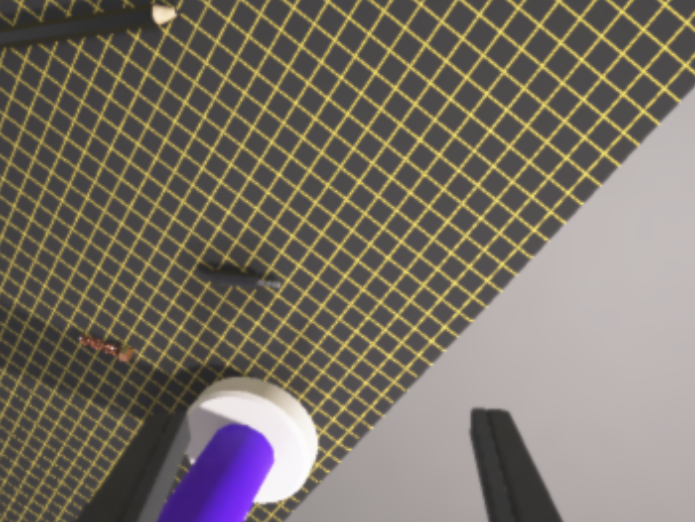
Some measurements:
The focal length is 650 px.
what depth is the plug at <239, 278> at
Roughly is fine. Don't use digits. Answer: thirty-nine centimetres
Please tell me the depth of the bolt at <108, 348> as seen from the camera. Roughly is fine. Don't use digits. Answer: forty-four centimetres
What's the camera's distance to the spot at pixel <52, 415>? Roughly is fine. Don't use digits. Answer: forty-eight centimetres
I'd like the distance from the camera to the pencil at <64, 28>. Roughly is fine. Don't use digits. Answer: thirty-six centimetres
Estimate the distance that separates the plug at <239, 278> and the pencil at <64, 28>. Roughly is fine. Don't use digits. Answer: sixteen centimetres
